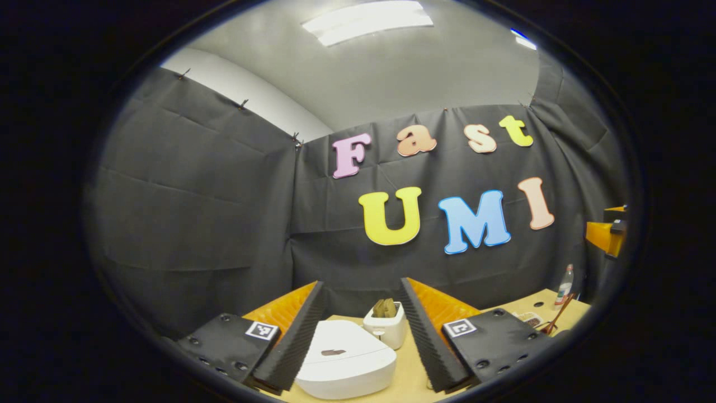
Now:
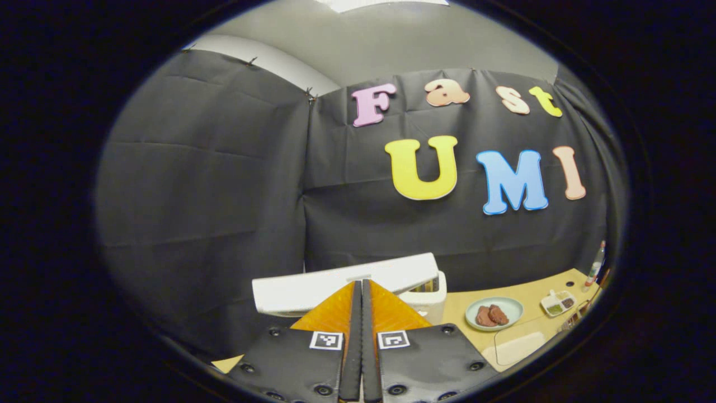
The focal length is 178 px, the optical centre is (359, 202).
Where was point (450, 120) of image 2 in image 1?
[417, 169]
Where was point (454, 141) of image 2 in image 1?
[418, 191]
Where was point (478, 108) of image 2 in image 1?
[444, 154]
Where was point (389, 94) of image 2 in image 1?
[365, 145]
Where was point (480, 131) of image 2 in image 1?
[444, 177]
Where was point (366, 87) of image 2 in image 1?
[345, 137]
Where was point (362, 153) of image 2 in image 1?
[340, 203]
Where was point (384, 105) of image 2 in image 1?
[359, 157]
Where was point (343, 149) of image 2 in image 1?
[324, 198]
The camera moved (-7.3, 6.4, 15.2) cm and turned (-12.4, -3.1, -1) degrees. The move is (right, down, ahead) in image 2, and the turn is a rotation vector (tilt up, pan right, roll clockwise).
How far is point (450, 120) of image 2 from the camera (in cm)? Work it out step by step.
Same point in image 1: (417, 169)
Lens distortion: too large to triangulate
Depth by eye ~ 70.3 cm
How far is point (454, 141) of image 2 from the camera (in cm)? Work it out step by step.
Same point in image 1: (418, 191)
Lens distortion: too large to triangulate
Depth by eye ~ 68.7 cm
